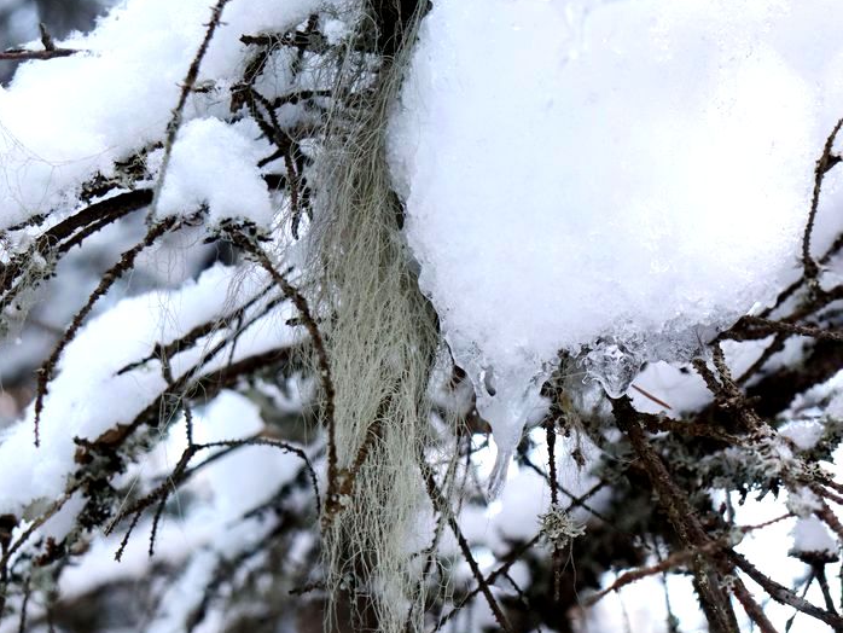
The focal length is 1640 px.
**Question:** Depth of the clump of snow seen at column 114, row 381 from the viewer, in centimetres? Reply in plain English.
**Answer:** Roughly 44.6 cm from the viewpoint.

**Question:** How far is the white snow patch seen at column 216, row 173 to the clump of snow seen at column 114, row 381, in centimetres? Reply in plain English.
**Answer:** Just about 8.9 cm.

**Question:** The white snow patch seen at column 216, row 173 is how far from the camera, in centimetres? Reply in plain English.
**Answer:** It's roughly 37.7 cm from the lens.

